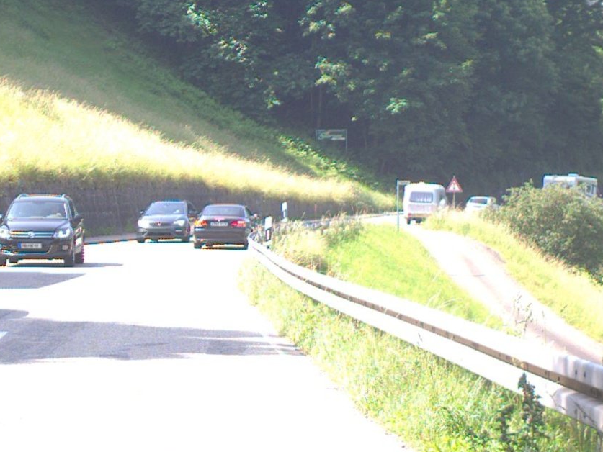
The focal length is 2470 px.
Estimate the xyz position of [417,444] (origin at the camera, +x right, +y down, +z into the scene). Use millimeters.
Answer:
(744, 1395, 15913)

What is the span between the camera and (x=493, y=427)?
592 inches

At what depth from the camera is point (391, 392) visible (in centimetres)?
1821

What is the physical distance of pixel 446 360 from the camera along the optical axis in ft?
53.3

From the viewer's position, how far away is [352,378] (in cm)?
2153

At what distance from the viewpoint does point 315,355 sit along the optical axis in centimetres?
2485

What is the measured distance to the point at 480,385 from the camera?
54.4ft

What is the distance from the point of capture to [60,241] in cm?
5619

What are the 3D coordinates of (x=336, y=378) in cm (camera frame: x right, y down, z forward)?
(30, 133, 2157)

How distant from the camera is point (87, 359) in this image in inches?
934

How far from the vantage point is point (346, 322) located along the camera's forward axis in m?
25.1
